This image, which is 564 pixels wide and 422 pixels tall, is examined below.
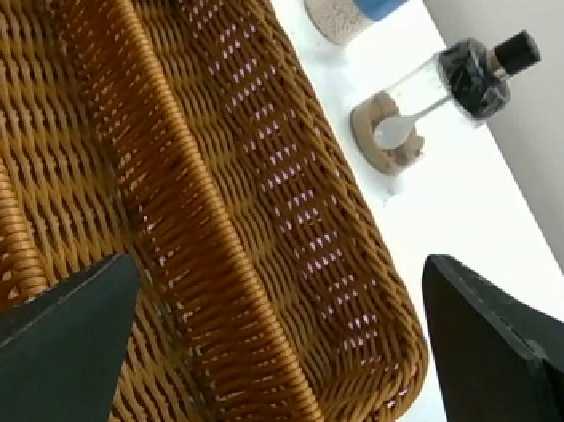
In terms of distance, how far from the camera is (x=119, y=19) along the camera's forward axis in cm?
27.1

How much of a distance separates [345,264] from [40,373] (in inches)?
9.74

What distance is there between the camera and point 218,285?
26.0cm

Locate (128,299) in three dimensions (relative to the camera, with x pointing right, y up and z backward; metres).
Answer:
(-0.036, -0.021, -0.147)

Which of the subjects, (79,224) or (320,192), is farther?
(320,192)

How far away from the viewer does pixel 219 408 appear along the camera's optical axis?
0.27 metres

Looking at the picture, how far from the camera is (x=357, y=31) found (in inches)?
20.27

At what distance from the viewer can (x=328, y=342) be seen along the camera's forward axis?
1.131 ft

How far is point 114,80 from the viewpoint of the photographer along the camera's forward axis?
282 mm

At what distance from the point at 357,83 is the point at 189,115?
0.714 feet

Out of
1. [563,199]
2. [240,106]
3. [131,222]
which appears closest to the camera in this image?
[131,222]

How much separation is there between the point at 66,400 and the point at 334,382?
23.2 centimetres

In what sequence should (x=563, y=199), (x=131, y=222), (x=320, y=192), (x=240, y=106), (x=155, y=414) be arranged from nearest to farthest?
(x=155, y=414), (x=131, y=222), (x=320, y=192), (x=240, y=106), (x=563, y=199)

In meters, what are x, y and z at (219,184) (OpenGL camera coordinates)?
(-0.034, 0.014, -0.339)

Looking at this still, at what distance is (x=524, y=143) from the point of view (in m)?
0.75

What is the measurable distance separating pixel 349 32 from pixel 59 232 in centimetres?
33.2

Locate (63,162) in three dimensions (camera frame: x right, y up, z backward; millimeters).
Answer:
(-96, 22, -276)

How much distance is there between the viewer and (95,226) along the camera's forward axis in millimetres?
273

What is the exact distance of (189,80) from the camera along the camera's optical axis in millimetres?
358

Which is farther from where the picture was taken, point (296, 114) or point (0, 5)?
point (296, 114)

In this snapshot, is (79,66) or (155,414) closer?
(155,414)

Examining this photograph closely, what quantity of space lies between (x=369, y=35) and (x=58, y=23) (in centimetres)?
35.0

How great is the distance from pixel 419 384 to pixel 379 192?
0.20 meters
